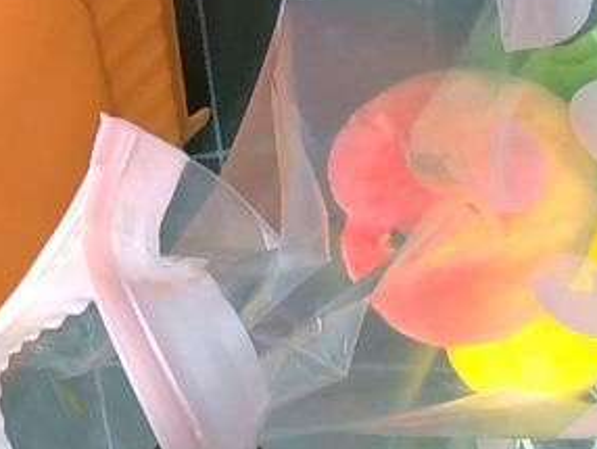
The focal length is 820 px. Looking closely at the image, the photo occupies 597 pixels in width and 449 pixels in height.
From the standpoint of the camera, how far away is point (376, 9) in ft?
1.17

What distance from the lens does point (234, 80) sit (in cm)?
39.4

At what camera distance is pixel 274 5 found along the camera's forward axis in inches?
14.99

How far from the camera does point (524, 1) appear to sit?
1.070 feet

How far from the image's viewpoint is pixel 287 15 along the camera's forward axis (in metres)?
0.38

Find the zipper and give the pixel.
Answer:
[155,314]

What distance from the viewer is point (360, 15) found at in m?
0.36

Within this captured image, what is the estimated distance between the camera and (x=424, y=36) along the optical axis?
350 mm
